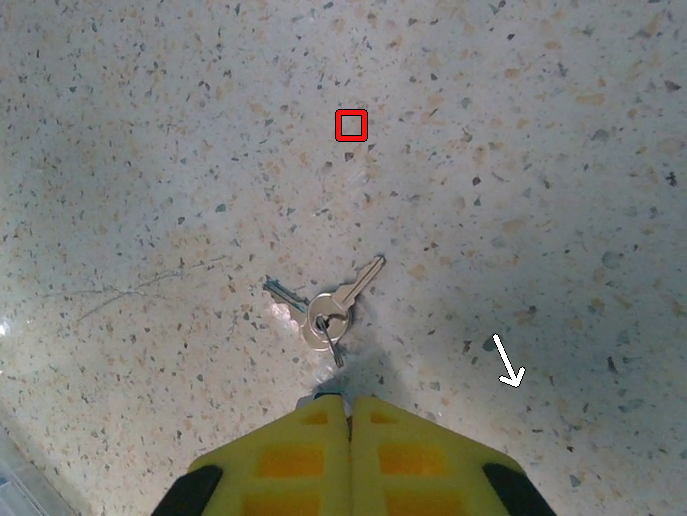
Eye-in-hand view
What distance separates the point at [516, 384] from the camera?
10.6 centimeters
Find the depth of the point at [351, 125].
12.1 centimeters
